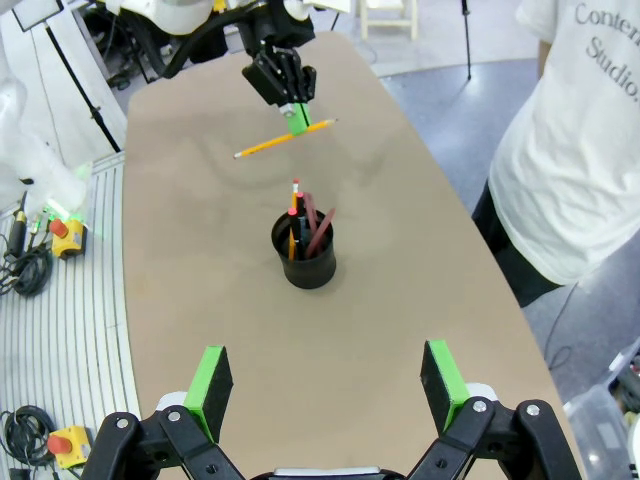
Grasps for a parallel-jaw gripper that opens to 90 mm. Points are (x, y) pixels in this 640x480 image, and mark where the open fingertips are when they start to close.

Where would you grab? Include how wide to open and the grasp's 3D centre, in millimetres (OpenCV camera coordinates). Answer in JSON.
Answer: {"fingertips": [[283, 221], [339, 228]], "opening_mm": 77, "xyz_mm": [-13, -31, 491]}

